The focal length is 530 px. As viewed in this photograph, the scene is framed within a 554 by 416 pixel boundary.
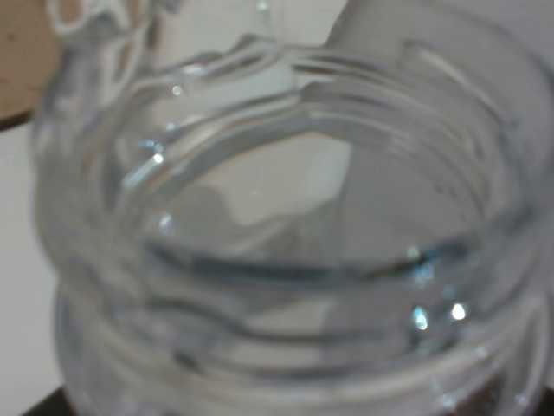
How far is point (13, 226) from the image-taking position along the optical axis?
0.240 m

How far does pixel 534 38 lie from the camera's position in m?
0.325

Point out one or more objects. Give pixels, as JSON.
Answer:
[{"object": "amber cup", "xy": [17, 61]}, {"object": "clear bottle", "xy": [294, 225]}]

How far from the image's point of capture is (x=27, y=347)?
0.923 feet

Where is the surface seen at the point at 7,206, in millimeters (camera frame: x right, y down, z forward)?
(-118, -1, 231)

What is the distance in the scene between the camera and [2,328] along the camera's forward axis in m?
0.266

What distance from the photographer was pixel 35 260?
0.264 m

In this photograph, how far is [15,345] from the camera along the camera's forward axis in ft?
0.900

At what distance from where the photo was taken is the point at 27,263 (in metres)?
0.260

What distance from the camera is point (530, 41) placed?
1.062ft
